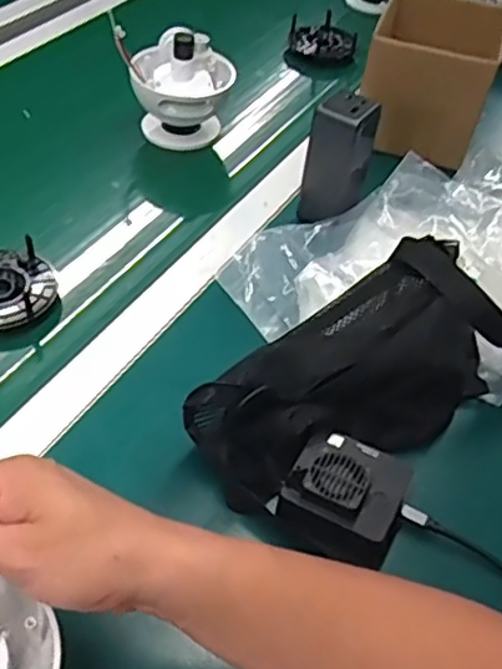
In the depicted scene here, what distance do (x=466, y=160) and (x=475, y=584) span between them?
1.563 feet

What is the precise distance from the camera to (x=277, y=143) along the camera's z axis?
0.89m

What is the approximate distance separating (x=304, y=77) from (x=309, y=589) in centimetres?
82.1

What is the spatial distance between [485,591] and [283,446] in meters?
0.17

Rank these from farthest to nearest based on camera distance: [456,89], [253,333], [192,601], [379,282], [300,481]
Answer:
1. [456,89]
2. [253,333]
3. [379,282]
4. [300,481]
5. [192,601]

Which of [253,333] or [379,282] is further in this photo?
[253,333]

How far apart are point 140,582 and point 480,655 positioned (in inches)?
6.71

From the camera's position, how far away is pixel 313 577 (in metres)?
0.36

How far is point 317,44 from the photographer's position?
0.99 meters

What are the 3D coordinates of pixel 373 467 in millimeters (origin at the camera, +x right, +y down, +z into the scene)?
(87, 95, 521)

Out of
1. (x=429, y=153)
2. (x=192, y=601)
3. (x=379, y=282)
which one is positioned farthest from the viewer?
(x=429, y=153)

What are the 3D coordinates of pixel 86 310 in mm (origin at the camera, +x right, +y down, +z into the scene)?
(-154, -22, 677)

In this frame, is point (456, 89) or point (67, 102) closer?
point (456, 89)

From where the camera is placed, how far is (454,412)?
608 mm

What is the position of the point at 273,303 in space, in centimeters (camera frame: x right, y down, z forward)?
(2.0, -2.8, 66.5)

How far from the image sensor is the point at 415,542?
527mm

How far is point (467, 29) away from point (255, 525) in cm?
58.9

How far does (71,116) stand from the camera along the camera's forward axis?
0.85 metres

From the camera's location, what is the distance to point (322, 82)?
1007 mm

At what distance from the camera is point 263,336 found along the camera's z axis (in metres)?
0.64

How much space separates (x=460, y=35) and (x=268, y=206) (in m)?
0.28

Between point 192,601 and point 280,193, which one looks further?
point 280,193

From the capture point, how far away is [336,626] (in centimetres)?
35.2
